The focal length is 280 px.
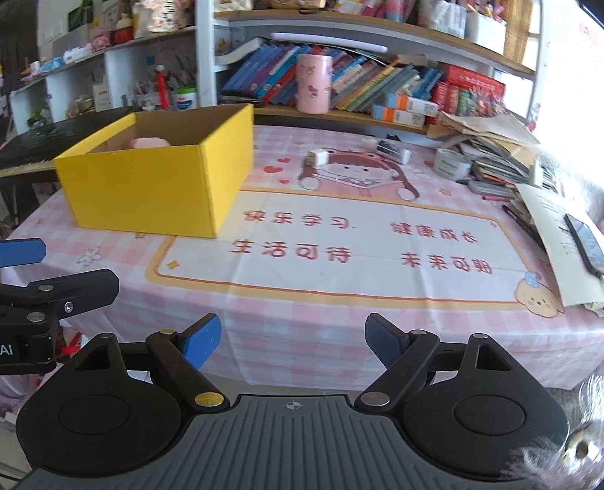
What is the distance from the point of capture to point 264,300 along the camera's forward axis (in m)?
0.261

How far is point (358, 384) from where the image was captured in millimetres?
312

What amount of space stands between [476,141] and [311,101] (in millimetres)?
416

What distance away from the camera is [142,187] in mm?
282

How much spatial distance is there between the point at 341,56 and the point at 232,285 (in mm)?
687

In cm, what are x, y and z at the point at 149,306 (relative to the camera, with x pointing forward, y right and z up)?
(27.0, -15.1, -6.0)

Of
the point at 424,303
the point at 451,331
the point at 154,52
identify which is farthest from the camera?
the point at 154,52

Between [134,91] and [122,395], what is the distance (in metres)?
1.119

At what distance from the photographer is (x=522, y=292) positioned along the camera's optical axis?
0.269 m

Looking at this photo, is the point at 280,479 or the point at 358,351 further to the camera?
the point at 358,351

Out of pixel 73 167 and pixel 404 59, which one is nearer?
pixel 73 167

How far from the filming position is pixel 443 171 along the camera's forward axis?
505 mm

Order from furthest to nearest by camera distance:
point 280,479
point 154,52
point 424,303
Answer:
point 154,52
point 424,303
point 280,479

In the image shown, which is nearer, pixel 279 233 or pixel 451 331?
pixel 451 331

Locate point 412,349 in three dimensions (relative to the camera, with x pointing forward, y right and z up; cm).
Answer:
(7.9, 3.8, -3.1)

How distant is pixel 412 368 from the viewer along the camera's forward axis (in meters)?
0.067

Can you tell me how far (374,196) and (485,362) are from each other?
380 mm

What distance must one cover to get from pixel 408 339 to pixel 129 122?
53.5 centimetres

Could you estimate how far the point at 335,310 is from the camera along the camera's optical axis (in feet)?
0.835

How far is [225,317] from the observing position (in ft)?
0.842

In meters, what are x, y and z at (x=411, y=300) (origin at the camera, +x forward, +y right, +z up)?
(0.264, 0.122, -0.051)

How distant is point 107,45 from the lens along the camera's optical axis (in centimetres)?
60.3

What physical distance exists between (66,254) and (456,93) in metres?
1.017
